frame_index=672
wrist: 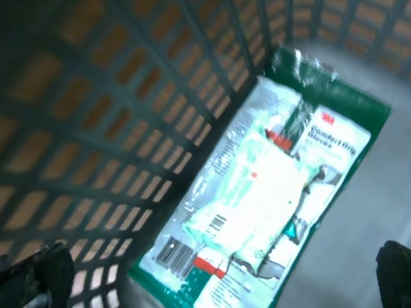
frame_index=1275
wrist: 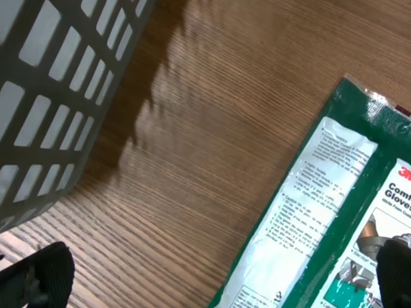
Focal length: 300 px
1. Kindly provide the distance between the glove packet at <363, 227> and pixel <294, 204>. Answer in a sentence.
The distance of the glove packet at <363, 227> from pixel <294, 204> is about 0.059m.
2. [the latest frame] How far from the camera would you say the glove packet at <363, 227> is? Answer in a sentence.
The depth of the glove packet at <363, 227> is 0.232m.
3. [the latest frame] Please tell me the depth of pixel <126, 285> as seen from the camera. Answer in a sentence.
The picture puts pixel <126, 285> at a depth of 0.261m.
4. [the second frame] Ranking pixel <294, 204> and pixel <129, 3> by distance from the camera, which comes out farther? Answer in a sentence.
Given pixel <294, 204> and pixel <129, 3>, the farther one from the lens is pixel <294, 204>.
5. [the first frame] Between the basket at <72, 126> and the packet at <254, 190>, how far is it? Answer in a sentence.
The distance from the packet at <254, 190> to the basket at <72, 126> is 0.158m.
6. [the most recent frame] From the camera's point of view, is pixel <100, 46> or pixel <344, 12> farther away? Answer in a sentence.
Between pixel <100, 46> and pixel <344, 12>, the one that lies farther from the camera is pixel <344, 12>.
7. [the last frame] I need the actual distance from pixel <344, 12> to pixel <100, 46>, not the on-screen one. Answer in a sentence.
As the crow flies, pixel <344, 12> to pixel <100, 46> is 0.221m.
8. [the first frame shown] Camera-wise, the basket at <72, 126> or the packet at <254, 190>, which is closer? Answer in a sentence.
Comparing the basket at <72, 126> and the packet at <254, 190>, the smaller distance from the camera belongs to the basket.
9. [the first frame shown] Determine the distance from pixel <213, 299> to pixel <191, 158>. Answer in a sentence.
As the crow flies, pixel <213, 299> to pixel <191, 158> is 0.141m.
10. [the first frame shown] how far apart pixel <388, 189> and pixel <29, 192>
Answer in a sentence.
Measured in 3D, the distance from pixel <388, 189> to pixel <29, 192> is 0.293m.
